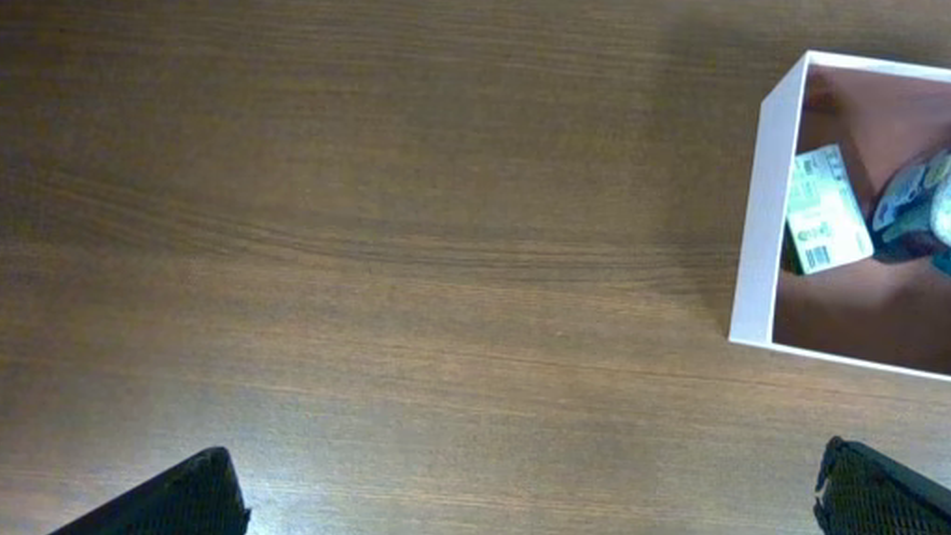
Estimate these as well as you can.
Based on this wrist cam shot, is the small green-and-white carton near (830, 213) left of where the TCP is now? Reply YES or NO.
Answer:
NO
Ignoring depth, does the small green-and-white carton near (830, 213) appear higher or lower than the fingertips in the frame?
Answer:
higher
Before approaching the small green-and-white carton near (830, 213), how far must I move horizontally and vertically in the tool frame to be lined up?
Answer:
right by 20.9 cm, down by 8.6 cm
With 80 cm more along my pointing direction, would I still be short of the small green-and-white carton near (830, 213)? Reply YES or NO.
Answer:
NO
